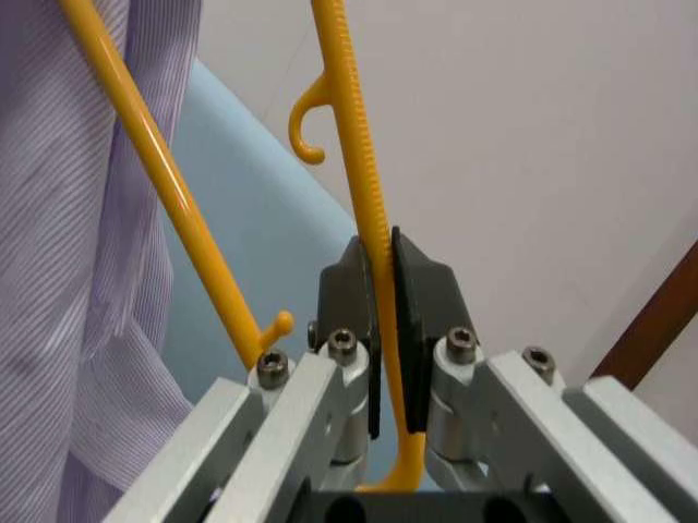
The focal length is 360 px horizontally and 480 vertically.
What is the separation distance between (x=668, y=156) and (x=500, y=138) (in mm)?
272

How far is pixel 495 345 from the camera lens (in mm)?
643

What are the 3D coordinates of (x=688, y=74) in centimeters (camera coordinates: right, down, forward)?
(55.8, -23.1, 56.6)

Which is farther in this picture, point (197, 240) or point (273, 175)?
point (273, 175)

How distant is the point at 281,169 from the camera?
1.995 ft

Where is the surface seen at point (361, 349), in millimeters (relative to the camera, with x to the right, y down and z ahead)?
(4, 16, 90)

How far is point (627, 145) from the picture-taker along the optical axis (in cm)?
58.7

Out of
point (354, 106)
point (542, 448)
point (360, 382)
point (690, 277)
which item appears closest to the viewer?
point (542, 448)

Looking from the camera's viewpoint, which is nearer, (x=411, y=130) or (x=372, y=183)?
(x=372, y=183)

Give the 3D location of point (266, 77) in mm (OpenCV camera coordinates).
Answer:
(-148, -263, 660)

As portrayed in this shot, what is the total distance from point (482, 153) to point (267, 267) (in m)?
0.403

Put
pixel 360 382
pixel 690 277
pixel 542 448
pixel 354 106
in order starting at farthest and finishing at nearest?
pixel 690 277 → pixel 354 106 → pixel 360 382 → pixel 542 448

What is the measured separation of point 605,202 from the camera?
600mm

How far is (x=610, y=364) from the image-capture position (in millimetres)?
555

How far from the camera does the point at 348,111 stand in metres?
0.128

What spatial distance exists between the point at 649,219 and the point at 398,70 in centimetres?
47.1

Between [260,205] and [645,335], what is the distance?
24.43 inches

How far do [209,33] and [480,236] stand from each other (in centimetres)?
58.1

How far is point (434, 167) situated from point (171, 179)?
55.6 centimetres

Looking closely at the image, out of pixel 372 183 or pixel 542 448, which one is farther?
pixel 372 183

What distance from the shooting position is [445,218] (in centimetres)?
63.9

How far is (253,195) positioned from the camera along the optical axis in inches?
23.43

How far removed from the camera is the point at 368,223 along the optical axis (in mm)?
129
